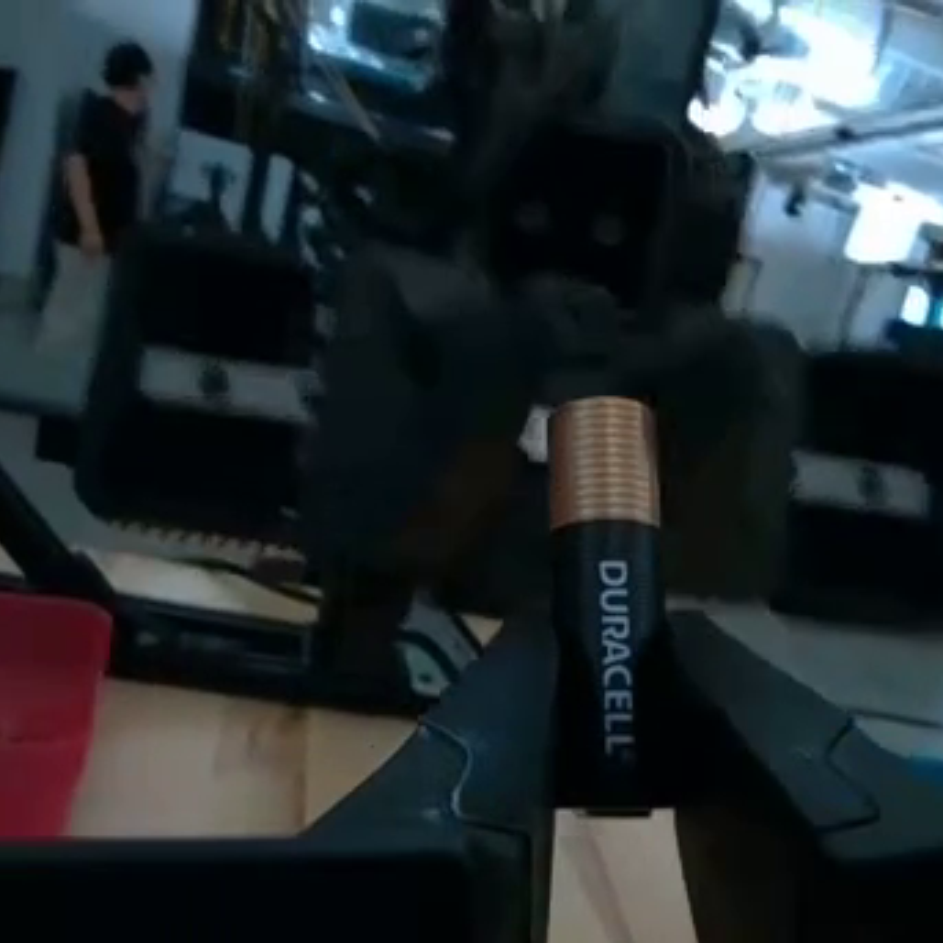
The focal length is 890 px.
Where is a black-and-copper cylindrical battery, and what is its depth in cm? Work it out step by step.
Pixel: (606, 603)
Edge pixels: (601, 399), (615, 808)
Span in pixels = √((615 − 601)² + (808 − 399)²) = 409 px
Real span ≈ 5.0 cm
Depth = focal length × real span / span in pixels = 890 × 5.0 / 409 = 10.9 cm
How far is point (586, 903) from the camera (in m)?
0.416
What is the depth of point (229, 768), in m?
0.442
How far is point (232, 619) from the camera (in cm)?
55.2
